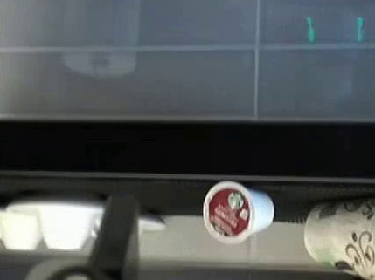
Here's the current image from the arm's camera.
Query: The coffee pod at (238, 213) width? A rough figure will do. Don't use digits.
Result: Six centimetres
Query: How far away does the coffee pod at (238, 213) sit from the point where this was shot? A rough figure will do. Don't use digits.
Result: Fifty-one centimetres
